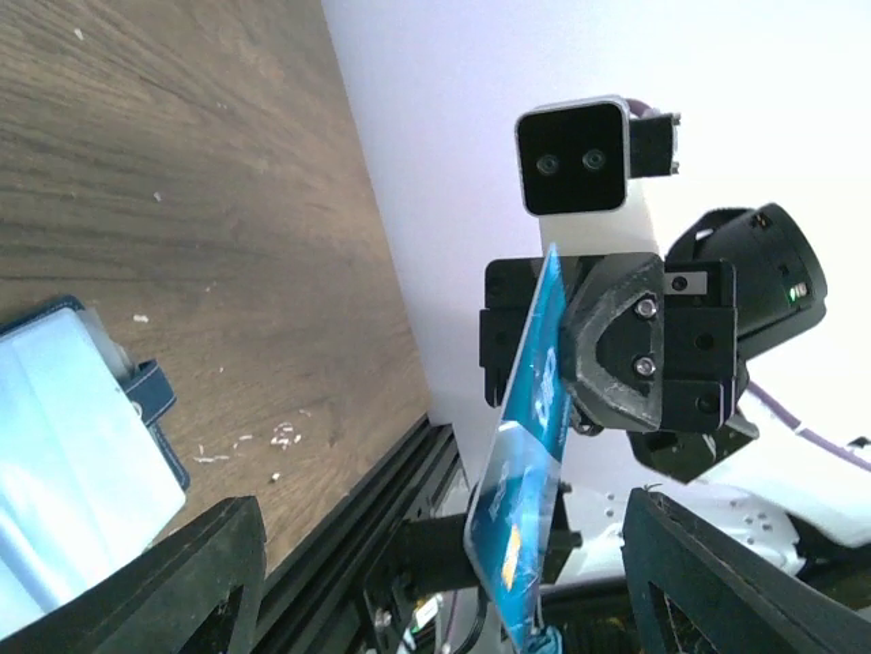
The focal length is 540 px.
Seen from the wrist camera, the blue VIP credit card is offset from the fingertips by 0.5 inches right.
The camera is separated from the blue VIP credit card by 3.9 inches.
